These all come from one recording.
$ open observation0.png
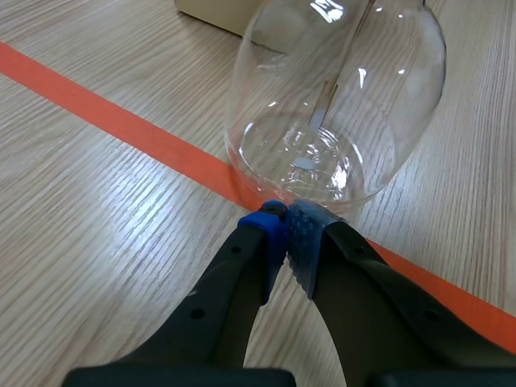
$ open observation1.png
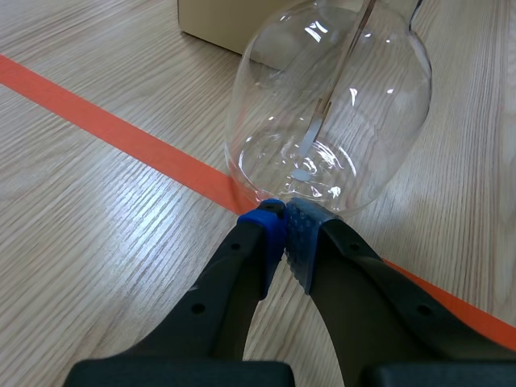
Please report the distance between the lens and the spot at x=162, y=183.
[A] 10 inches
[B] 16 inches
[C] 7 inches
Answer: C
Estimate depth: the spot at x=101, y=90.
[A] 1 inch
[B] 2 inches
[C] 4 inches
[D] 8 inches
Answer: D
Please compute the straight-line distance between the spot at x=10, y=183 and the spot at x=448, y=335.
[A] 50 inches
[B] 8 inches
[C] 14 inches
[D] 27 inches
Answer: B
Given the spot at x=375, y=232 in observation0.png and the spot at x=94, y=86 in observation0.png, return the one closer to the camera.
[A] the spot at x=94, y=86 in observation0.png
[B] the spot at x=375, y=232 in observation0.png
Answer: B
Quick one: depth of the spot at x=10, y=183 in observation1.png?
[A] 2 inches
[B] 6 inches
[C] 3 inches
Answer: B
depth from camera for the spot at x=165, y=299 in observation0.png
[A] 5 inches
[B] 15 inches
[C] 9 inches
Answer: A
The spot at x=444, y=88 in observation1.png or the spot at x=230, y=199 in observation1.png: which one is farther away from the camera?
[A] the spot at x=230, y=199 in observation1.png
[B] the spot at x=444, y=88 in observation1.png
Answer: B
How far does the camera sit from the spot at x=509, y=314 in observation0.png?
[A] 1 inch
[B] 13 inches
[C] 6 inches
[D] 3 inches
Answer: C
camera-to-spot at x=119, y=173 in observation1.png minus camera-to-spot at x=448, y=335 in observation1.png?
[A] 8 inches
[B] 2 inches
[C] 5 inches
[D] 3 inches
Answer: C
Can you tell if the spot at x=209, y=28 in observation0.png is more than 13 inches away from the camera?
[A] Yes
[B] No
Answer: B
